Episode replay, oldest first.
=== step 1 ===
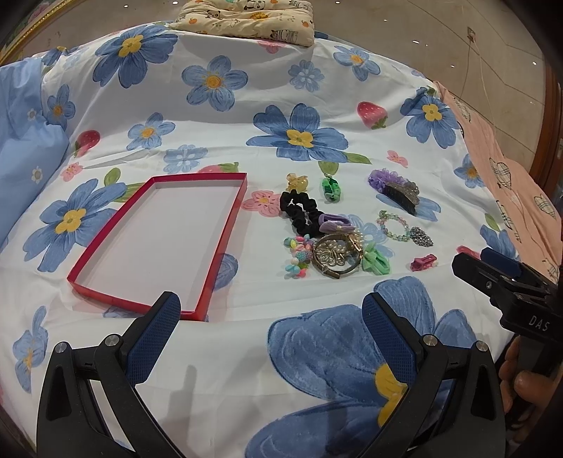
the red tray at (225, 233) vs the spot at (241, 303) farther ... The red tray at (225, 233).
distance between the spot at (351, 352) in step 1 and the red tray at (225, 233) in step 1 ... 19.9 centimeters.
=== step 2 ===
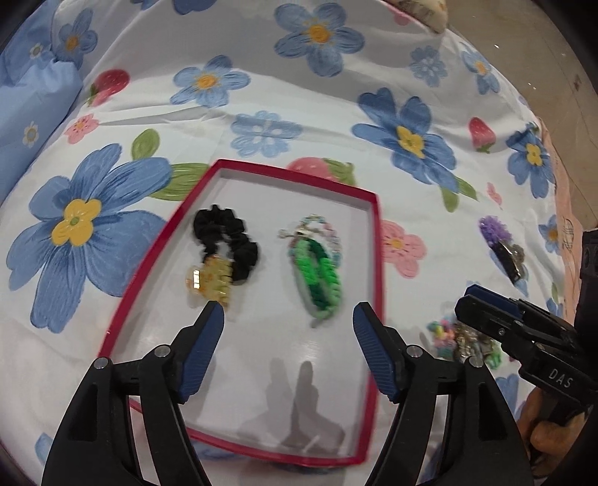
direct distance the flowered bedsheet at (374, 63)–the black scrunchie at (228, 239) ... 45.2 centimeters.
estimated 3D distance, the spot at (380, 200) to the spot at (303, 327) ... 20.5 centimeters.
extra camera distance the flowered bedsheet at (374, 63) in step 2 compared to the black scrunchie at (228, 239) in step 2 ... 12.0 centimeters.
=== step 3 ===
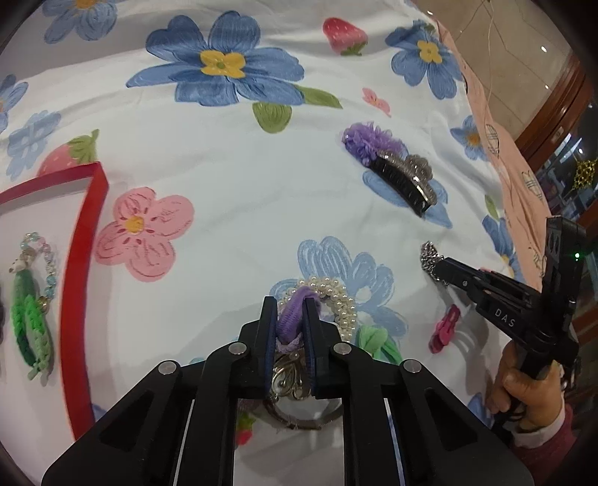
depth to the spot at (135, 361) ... 10.3 centimeters.
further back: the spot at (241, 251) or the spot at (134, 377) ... The spot at (241, 251).
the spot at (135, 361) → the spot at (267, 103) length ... 28.5 centimeters.
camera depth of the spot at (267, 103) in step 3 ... 24.1 centimeters.
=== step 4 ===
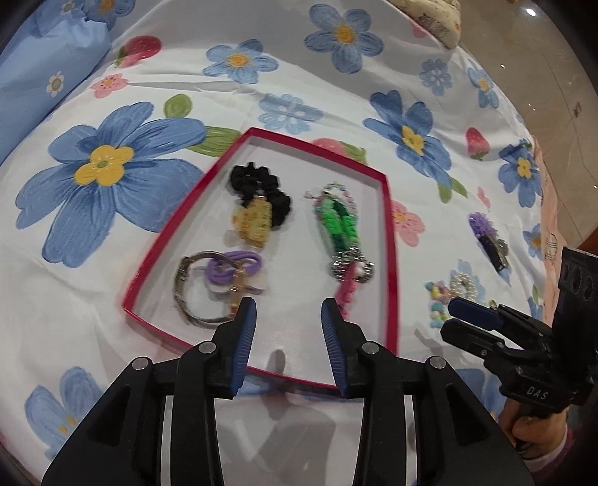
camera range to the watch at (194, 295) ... 17.3 centimeters.
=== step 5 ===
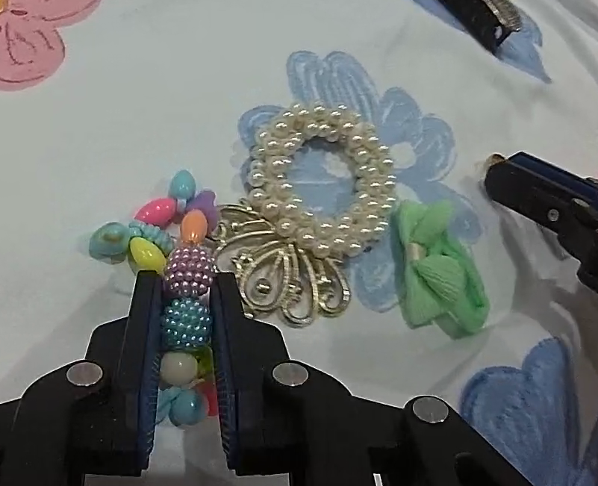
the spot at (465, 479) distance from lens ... 7.0 centimeters.
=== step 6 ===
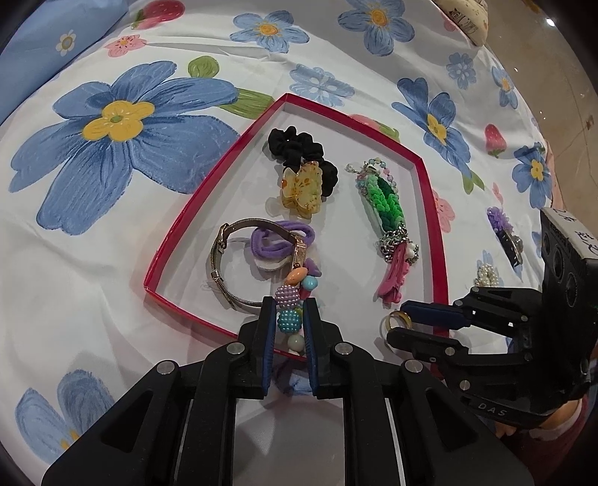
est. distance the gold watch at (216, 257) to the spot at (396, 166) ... 27.1 centimeters.
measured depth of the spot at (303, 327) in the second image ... 19.0 centimeters.
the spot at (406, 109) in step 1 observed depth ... 56.6 centimeters.
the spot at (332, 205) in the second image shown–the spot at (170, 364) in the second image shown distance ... 25.5 centimeters.
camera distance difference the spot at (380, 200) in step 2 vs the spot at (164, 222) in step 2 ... 7.5 centimeters.
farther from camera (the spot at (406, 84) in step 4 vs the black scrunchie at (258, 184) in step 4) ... The spot at (406, 84) in step 4.
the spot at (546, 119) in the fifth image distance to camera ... 26.8 centimeters.
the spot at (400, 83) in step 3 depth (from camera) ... 39.4 centimeters.
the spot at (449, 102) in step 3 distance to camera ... 39.5 centimeters.
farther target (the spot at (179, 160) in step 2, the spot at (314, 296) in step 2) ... The spot at (179, 160) in step 2.
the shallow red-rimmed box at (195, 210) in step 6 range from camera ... 14.6 centimeters.
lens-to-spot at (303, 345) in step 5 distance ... 13.9 centimeters.
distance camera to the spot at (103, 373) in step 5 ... 7.8 centimeters.
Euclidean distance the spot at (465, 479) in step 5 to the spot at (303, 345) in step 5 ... 7.6 centimeters.
